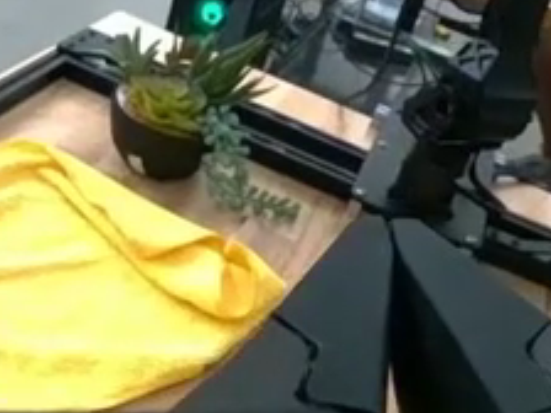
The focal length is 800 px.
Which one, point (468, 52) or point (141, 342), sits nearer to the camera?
point (141, 342)

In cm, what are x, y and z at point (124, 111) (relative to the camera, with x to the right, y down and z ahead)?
(-12.2, -7.7, 65.0)

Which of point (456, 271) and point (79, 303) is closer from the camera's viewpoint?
point (456, 271)

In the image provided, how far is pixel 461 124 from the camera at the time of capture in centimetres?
66.7

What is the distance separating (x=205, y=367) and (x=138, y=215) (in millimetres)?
138

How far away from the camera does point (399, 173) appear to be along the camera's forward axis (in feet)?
2.379

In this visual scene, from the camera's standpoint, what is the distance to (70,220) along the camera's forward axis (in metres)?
0.604

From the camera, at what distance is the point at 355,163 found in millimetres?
759

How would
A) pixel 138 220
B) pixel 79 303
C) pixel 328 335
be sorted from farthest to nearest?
1. pixel 138 220
2. pixel 79 303
3. pixel 328 335

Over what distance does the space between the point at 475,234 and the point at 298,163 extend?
0.564ft

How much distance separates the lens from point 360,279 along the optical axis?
8.4 centimetres

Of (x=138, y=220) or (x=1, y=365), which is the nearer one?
(x=1, y=365)

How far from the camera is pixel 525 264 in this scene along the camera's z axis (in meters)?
0.706

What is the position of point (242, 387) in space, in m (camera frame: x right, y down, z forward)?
(-0.002, 0.014, 0.064)

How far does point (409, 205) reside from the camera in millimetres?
713

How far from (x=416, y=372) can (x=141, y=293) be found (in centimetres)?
49.3

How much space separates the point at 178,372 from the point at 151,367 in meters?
0.017

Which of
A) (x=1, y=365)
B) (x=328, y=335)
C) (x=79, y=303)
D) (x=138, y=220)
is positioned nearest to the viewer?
(x=328, y=335)

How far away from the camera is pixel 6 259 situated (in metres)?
0.558

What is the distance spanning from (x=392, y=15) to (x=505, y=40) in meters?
2.318

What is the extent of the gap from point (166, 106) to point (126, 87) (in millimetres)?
44

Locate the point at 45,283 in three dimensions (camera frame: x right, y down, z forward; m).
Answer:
(-0.152, 0.050, 0.551)

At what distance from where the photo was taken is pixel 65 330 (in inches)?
20.60
